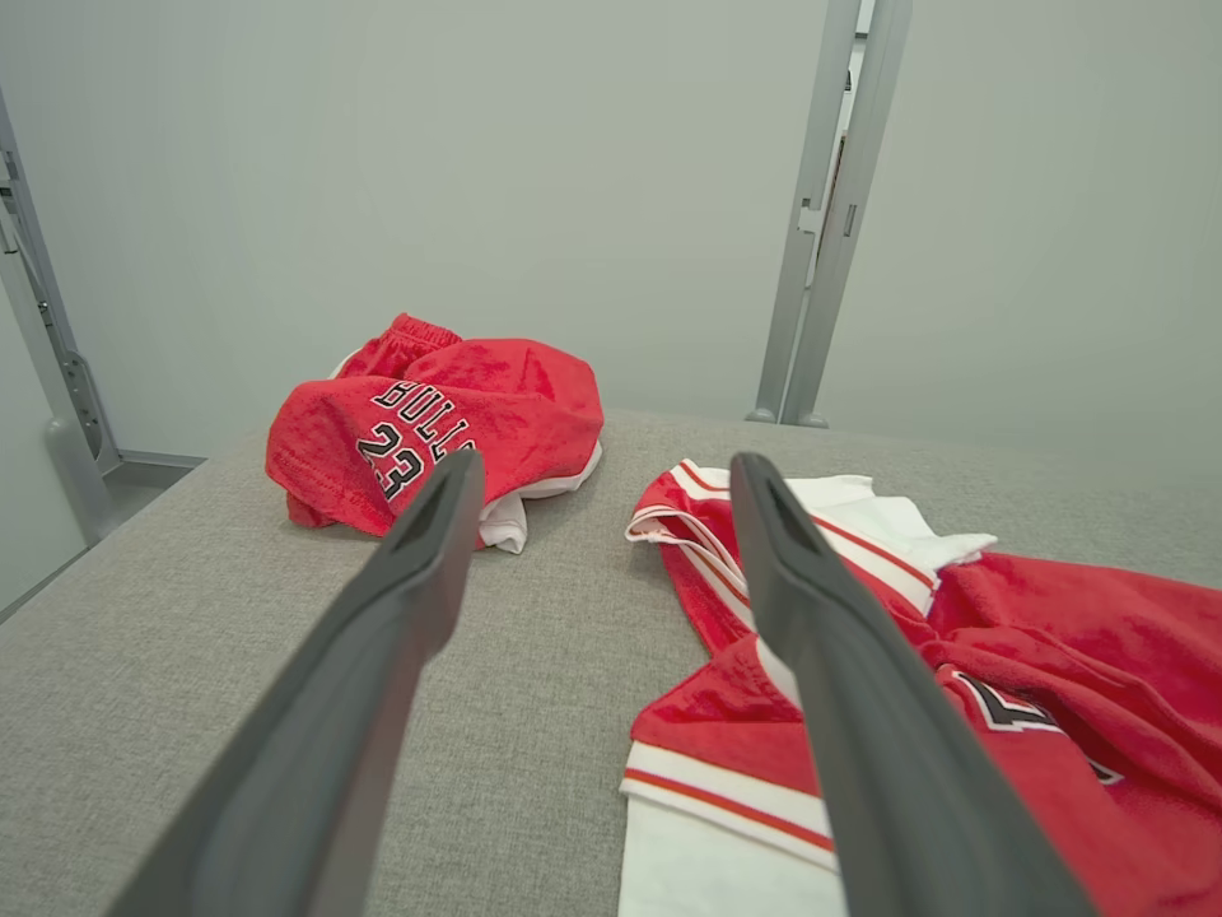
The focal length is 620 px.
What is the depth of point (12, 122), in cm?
74.8
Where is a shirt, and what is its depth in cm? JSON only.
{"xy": [1110, 638], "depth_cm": 24.3}
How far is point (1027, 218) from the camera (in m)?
0.668
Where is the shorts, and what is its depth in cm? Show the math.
Pixel: (448, 408)
Opposite edges: (279, 410), (600, 454)
Size in pixels = sqrt((600 - 279)^2 + (454 - 410)^2) = 324 px
Actual size ≈ 17.5 cm
Distance from the camera = focal length * actual size / size in pixels = 620 * 17.5 / 324 = 33.5 cm
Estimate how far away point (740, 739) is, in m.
0.215
